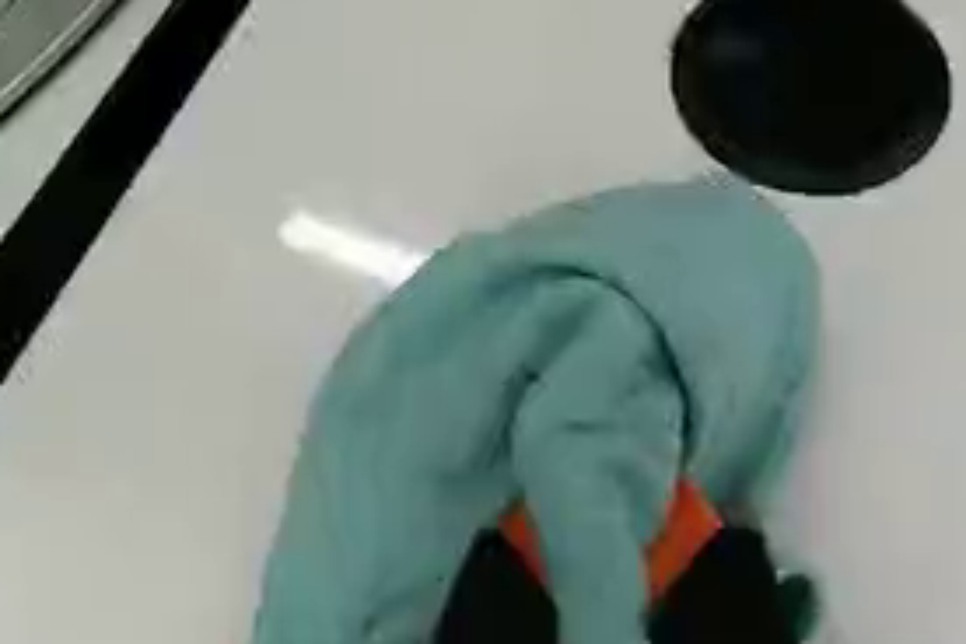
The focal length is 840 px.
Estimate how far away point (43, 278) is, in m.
0.302
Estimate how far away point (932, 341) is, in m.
0.236
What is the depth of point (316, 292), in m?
0.243
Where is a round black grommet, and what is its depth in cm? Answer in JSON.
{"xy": [810, 75], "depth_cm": 26.8}
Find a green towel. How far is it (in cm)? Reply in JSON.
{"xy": [617, 337], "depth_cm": 16.8}
